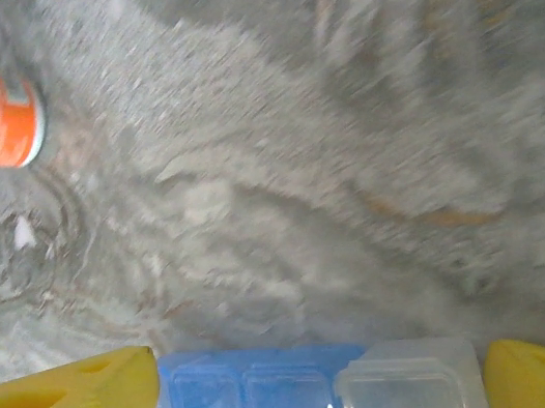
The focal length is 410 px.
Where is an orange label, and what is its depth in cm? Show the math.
Location: (15, 126)
Edge pixels: (13, 78), (13, 166)
Apparent size = 166 − 78 = 88 px
Physical size ≈ 4.1 cm
Distance from the camera = focal length × physical size / apparent size = 410 × 4.1 / 88 = 19.1 cm
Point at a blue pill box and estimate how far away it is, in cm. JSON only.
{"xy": [265, 403], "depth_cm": 10.2}
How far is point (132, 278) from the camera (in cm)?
16.4
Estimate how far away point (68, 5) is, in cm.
18.0
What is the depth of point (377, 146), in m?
0.108
